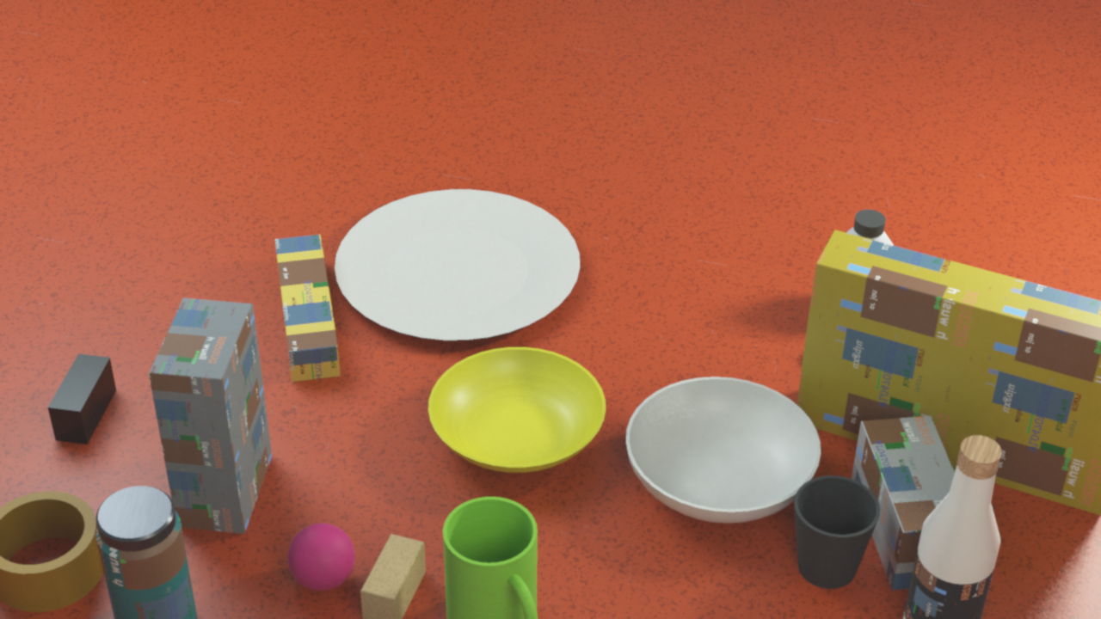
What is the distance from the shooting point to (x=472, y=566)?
1371 millimetres

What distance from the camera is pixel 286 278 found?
1.754 m

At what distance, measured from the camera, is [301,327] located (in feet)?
5.563

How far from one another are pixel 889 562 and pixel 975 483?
0.213 metres

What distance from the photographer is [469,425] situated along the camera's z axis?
5.387 ft

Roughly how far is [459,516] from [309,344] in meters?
0.331

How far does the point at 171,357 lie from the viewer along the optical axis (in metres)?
1.443

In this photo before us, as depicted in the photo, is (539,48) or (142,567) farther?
(539,48)

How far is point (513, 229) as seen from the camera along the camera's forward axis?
6.146ft

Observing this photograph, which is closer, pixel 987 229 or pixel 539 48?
pixel 987 229

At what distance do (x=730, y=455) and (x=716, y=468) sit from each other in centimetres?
2.3

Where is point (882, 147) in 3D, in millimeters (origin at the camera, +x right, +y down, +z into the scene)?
(383, -187, 2017)

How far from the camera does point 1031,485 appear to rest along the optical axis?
157.9cm

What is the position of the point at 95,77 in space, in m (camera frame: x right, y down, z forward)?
(-0.552, -0.281, 2.116)

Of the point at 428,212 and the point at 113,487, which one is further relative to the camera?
the point at 428,212

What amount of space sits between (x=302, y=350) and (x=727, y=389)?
40.7 centimetres

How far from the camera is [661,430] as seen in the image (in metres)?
1.620
